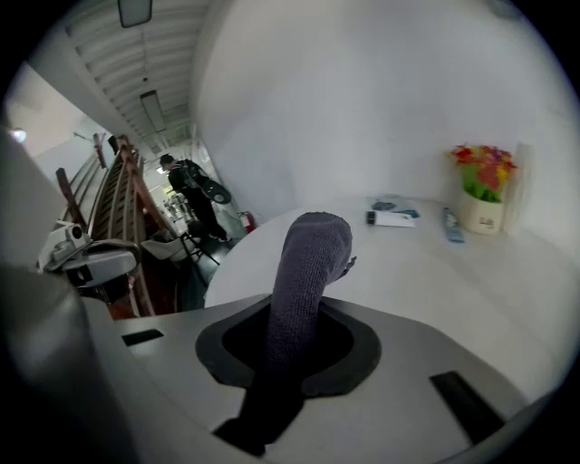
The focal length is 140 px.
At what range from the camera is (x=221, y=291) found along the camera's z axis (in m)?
0.28

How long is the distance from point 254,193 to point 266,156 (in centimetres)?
53.2

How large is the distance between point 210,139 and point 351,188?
1998 mm

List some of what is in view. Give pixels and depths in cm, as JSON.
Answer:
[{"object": "cloth", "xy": [308, 264], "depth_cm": 8.6}]

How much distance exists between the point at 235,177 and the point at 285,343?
1.70 metres

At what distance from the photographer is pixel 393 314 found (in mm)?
148

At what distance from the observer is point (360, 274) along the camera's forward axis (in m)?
0.22

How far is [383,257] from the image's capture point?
9.12 inches

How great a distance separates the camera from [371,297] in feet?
0.60

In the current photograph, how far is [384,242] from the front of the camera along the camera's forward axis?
261 mm

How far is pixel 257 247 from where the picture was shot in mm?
393

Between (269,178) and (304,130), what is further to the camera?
(269,178)

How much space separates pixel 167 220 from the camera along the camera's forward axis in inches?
84.62

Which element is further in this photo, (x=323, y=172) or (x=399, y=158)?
(x=323, y=172)

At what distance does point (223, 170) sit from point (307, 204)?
5.091ft

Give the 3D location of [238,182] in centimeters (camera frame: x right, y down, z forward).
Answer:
(-60.9, -54.1, 147.8)

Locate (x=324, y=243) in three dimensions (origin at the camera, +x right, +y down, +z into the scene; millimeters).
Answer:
(24, 10, 99)

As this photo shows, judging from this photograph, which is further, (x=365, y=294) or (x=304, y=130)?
(x=304, y=130)
